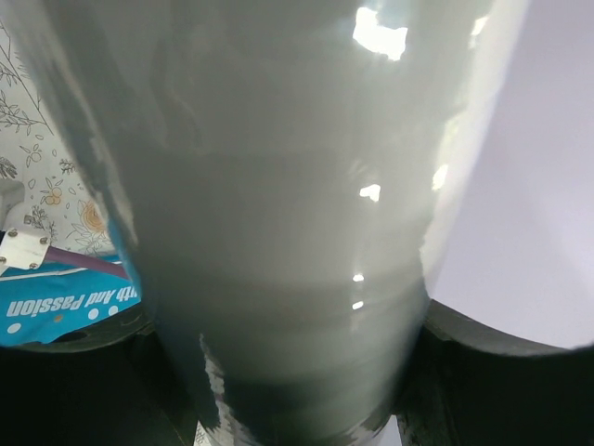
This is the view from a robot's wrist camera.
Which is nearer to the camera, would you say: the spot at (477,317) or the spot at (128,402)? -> the spot at (128,402)
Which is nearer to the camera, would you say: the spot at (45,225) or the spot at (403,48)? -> the spot at (403,48)
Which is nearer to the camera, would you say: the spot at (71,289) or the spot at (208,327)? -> the spot at (208,327)
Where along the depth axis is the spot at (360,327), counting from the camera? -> 6.5cm
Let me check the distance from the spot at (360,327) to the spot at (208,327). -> 2.8cm
